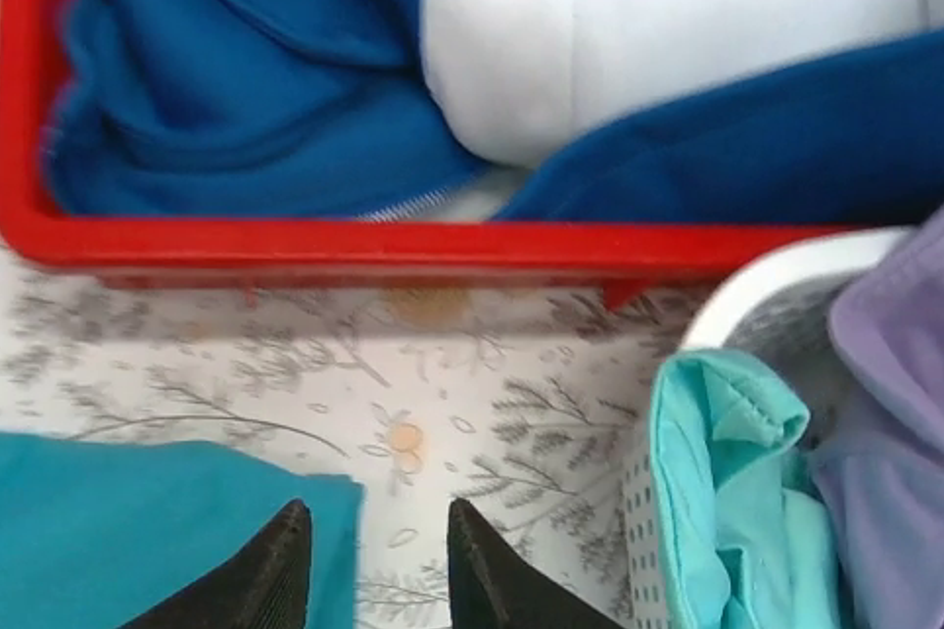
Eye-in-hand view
[request] Turning the image 90 degrees clockwise, in which half would the teal cloth at (20, 545) land, bottom or top?
[reply] Top
[request] If a grasp were aimed at the exact centre of this view, on which side of the teal cloth at (20, 545) would the gripper close, right or left?
[reply] Right
